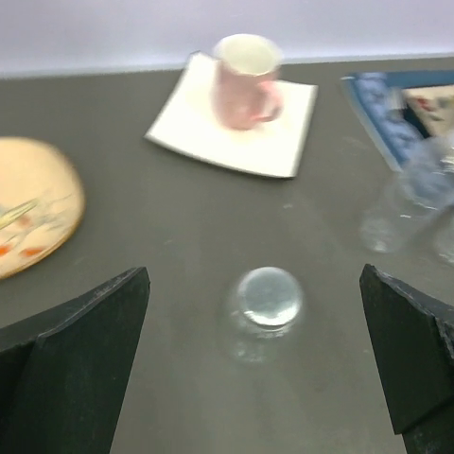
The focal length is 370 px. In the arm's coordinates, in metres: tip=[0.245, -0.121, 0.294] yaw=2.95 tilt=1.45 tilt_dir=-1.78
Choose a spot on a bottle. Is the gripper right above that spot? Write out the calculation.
Bottle: pixel (436, 177)
Where the gripper would land: (214, 393)
Offset right in the image ≈ 0.206 m
Offset up in the image ≈ 0.186 m
Image right, in the arm's axes = (cos(yaw), sin(yaw)) = (cos(2.95), sin(2.95)) = (-0.982, 0.190)
Image up, in the arm's axes = (-sin(yaw), cos(yaw)) = (-0.190, -0.982)
Move = offset right · image right + offset up · image up = 0.206 · (-0.982, 0.190) + 0.186 · (-0.190, -0.982) = (-0.238, -0.144) m
New position = tip + move = (0.245, -0.121) + (-0.238, -0.144) = (0.007, -0.265) m
Length of the move = √((-0.238)² + (-0.144)²) = 0.278 m
Lined up (within 0.02 m)? 0.278 ≥ 0.02, so no
